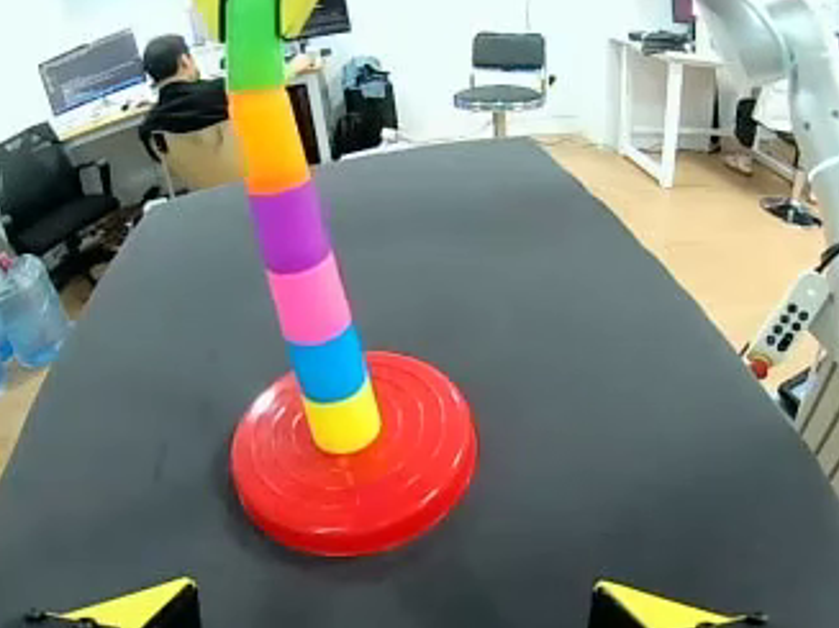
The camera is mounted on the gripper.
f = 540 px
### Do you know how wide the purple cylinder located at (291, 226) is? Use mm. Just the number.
34

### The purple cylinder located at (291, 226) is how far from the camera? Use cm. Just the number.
25.5

